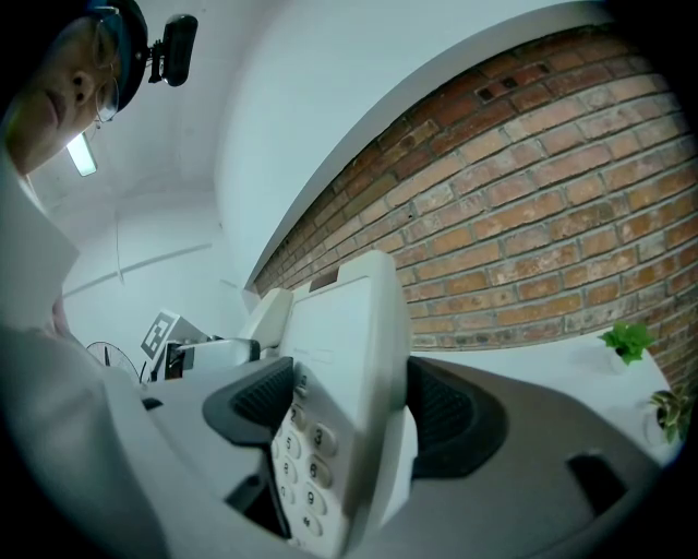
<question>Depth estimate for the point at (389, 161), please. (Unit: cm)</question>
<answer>about 41.3 cm</answer>
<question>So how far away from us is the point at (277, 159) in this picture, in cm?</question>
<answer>about 54.7 cm</answer>
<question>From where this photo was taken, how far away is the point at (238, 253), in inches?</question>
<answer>about 55.9 in</answer>
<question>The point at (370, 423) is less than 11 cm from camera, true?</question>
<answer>yes</answer>
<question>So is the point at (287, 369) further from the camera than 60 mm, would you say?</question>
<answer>yes</answer>
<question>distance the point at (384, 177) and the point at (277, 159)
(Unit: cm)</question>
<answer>about 43.7 cm</answer>
